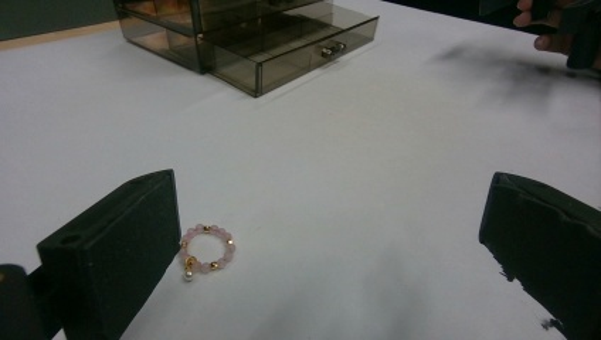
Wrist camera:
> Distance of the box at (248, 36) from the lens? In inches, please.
12.7in
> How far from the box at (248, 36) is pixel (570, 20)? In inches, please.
11.5in
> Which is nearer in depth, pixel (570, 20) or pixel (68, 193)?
pixel (68, 193)
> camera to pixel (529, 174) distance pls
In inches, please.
8.8in
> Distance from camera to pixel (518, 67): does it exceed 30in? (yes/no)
no
